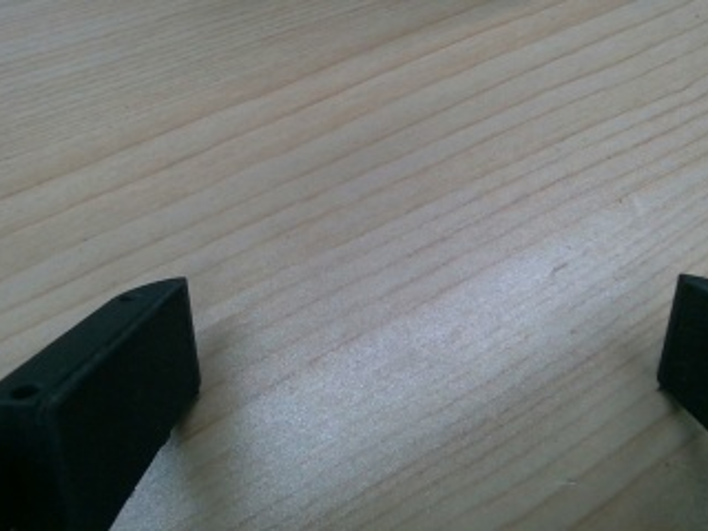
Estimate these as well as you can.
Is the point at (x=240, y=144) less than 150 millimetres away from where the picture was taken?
Yes
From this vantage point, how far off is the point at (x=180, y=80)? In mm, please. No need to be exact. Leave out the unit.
124
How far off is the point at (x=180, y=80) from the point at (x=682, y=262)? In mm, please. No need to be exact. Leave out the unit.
124
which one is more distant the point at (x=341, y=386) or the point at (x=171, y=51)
point at (x=171, y=51)
